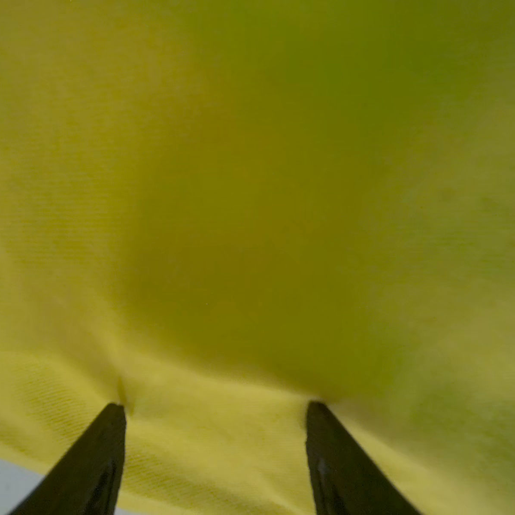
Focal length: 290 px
For alignment with the fabric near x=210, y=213, how should the TCP move sideways and vertically in the tool frame in meters?
Left 0.001 meters, up 0.064 meters.
What is the depth gap between the gripper fingertips and the fabric, along the approach direction only in meters?
0.010 meters.
